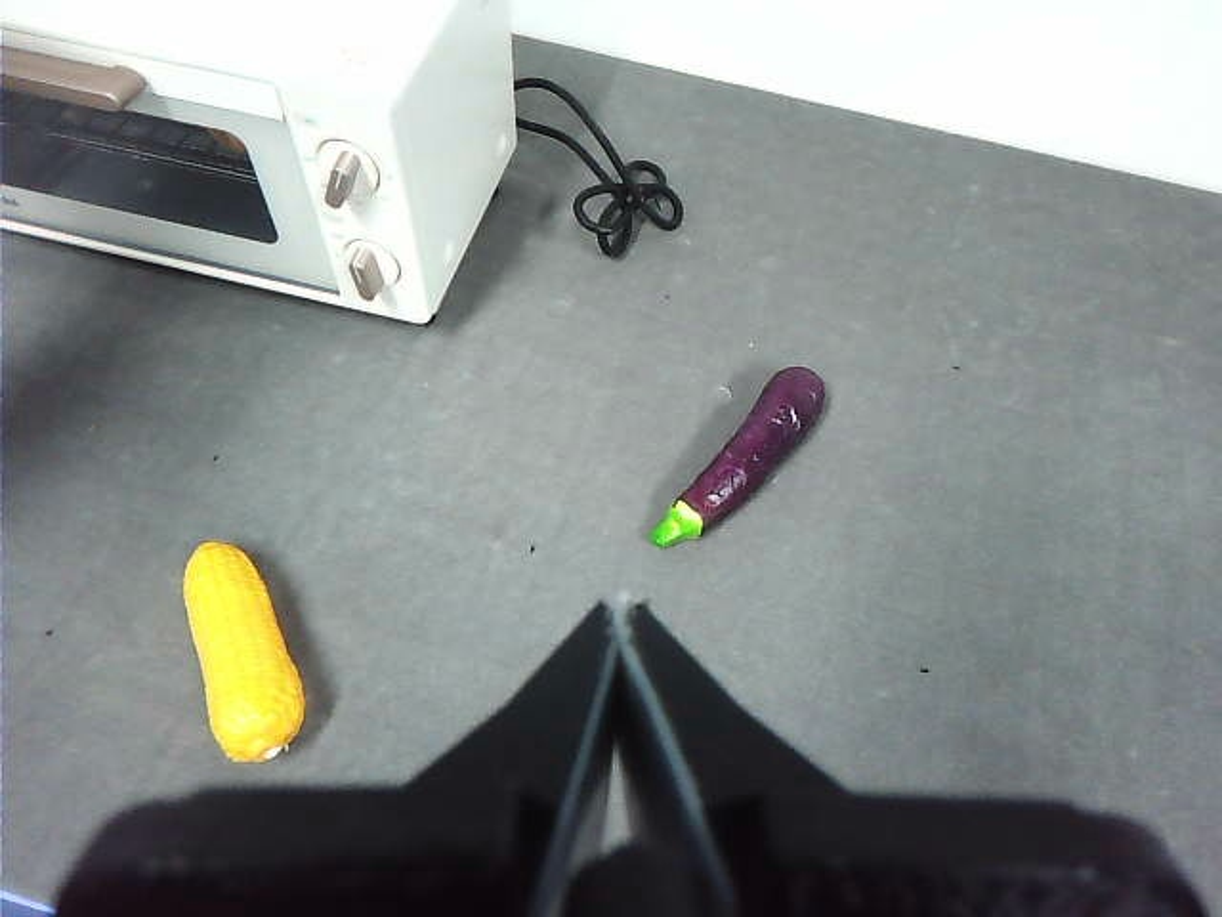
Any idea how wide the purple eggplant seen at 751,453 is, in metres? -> 0.033 m
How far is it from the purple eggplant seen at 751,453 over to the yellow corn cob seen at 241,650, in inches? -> 12.4 in
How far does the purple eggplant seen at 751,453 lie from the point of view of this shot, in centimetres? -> 54.8 cm
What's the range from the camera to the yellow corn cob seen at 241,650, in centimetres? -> 45.4 cm
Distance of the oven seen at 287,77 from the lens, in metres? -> 0.456 m
